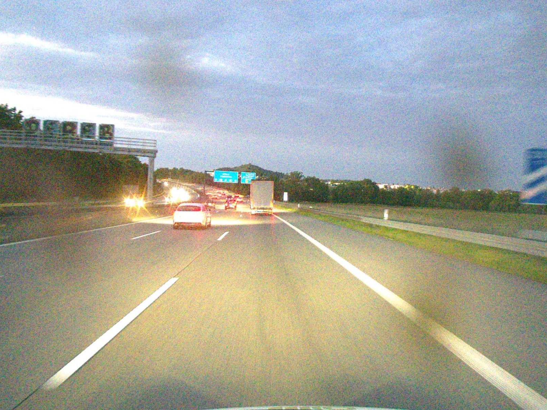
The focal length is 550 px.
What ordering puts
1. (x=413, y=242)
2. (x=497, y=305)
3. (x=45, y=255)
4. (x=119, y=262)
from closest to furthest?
(x=497, y=305)
(x=119, y=262)
(x=45, y=255)
(x=413, y=242)

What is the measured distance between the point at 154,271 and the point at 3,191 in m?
76.0

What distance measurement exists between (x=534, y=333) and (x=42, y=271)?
9.76m

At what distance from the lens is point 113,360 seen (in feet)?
17.4

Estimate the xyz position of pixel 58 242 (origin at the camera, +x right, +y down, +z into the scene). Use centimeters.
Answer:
(-787, 131, 2033)

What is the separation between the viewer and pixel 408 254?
1681 cm

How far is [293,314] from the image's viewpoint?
24.9ft

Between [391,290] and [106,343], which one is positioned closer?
[106,343]

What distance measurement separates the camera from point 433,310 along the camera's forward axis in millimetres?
8016

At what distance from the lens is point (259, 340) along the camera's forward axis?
615 centimetres

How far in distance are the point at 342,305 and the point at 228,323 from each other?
203 centimetres

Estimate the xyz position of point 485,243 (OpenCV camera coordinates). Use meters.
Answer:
(6.20, 1.08, 16.01)

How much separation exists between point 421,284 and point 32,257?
403 inches

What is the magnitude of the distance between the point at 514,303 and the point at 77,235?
1946 cm

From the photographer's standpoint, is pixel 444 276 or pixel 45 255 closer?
pixel 444 276

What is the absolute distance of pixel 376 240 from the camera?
23.1 meters

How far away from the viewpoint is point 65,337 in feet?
20.2

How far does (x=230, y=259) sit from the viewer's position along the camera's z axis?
14646 mm

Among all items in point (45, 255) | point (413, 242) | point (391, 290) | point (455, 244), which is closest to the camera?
point (391, 290)

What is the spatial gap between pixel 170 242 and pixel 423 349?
15919 millimetres

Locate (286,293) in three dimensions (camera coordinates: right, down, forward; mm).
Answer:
(219, 1422, 9313)

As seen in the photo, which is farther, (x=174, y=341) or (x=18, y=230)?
(x=18, y=230)

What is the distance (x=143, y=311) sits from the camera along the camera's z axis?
303 inches
